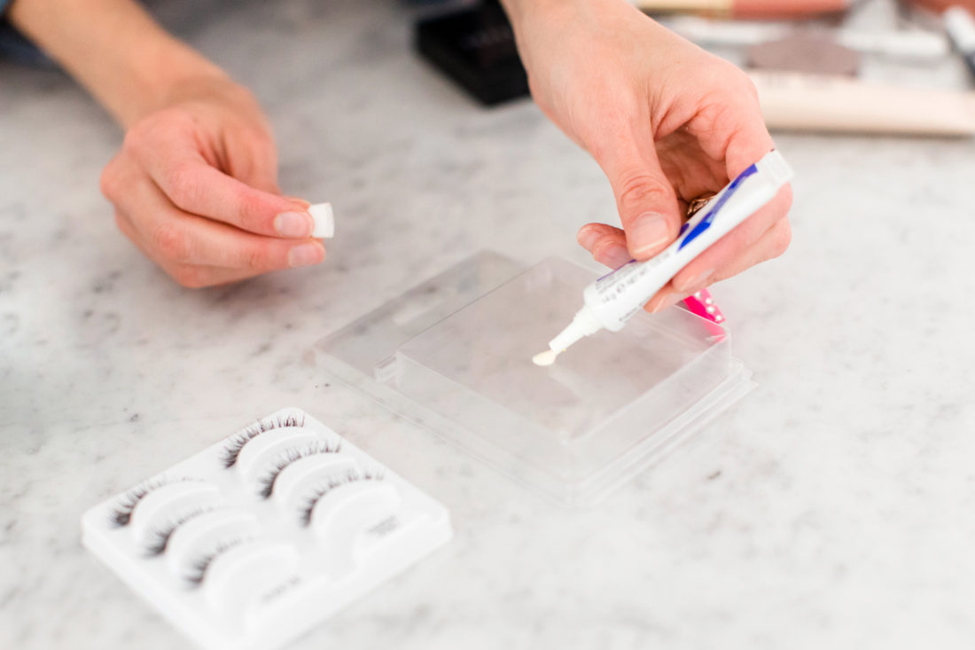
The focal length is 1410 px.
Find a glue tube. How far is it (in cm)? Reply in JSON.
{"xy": [673, 258], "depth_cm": 44.3}
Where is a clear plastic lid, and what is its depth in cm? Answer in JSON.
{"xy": [523, 399], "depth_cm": 45.9}
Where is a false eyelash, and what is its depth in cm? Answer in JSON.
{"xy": [291, 458], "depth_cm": 44.1}
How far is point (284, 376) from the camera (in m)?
0.493
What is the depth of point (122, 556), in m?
0.410
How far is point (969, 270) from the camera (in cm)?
53.4
